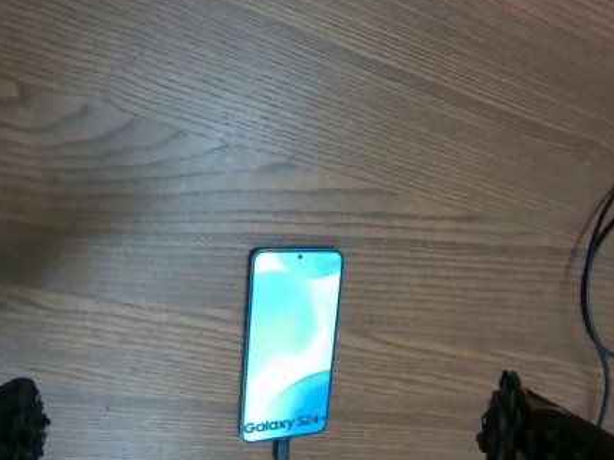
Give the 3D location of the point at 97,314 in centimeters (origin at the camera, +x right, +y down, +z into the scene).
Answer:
(-14.4, 5.8, 30.9)

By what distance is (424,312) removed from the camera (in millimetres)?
426

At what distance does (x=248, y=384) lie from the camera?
1.172ft

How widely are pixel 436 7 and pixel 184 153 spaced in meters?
0.231

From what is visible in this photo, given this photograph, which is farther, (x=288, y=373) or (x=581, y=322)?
(x=581, y=322)

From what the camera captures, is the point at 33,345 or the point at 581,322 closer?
the point at 33,345

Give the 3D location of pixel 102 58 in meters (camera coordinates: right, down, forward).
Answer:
(-0.128, -0.108, 0.285)

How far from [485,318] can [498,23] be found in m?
0.264

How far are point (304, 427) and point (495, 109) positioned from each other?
12.50 inches

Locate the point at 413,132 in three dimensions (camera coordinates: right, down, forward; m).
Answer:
(0.086, -0.079, 0.389)

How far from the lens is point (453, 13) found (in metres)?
0.386

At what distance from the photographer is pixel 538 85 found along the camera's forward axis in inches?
17.16

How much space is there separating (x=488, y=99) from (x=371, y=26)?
0.128m

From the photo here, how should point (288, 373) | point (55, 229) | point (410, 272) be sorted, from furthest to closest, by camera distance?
point (410, 272), point (288, 373), point (55, 229)

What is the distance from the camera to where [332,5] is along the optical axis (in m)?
0.343

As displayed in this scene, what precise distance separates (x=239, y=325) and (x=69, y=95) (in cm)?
19.7

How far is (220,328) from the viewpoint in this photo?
34.8 cm

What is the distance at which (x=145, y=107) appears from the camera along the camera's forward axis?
0.985 feet

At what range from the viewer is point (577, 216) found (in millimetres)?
486

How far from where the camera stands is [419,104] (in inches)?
15.22

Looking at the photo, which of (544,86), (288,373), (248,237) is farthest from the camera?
(544,86)

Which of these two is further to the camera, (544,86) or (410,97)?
(544,86)

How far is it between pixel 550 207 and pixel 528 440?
43.1 centimetres
